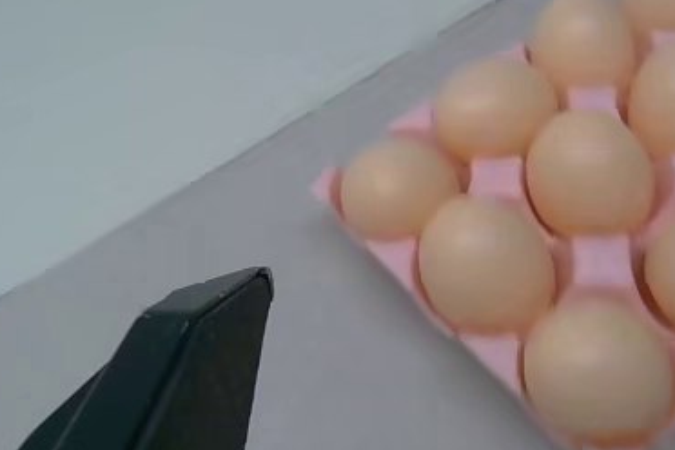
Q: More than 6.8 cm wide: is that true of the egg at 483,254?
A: no
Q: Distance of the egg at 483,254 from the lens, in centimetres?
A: 19.6 cm
